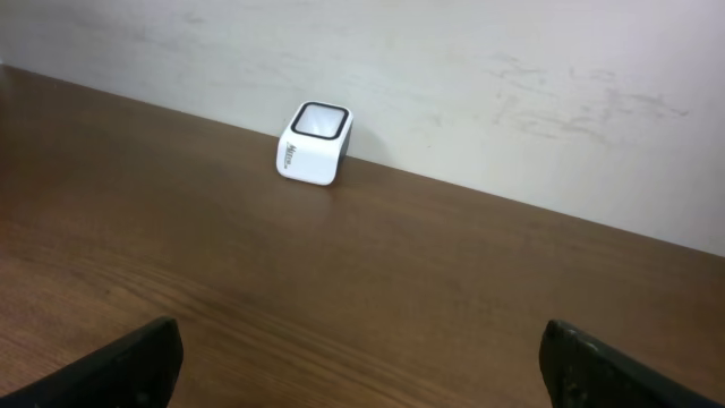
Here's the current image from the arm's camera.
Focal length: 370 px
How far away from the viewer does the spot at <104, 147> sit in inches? About 21.5 inches
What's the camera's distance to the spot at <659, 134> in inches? About 19.7 inches
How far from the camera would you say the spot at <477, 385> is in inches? About 11.4 inches
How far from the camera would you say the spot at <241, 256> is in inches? About 15.0 inches
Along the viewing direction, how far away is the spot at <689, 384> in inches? About 12.8 inches
